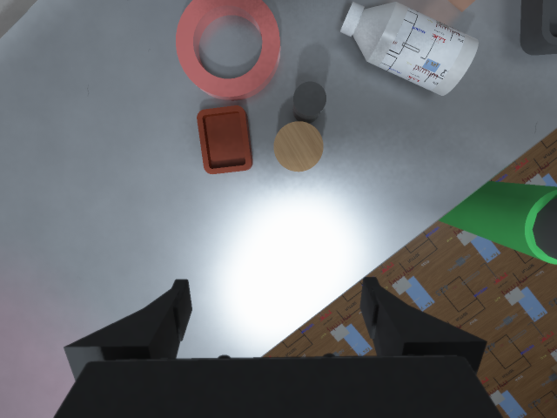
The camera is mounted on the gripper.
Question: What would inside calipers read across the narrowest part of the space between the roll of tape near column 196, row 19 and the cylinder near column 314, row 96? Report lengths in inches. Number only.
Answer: 1.5

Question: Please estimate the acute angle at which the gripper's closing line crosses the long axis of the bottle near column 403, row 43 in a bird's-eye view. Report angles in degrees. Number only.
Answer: 24

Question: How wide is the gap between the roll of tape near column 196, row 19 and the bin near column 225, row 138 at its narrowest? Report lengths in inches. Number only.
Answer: 0.4

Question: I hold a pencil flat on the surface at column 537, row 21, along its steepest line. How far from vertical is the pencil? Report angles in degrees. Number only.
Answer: 1

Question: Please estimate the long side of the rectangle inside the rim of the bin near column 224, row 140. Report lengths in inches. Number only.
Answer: 2.4

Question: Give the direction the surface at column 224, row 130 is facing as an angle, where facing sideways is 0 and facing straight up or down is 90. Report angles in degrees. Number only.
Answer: 90

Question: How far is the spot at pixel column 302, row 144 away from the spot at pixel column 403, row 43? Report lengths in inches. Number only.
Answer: 5.4

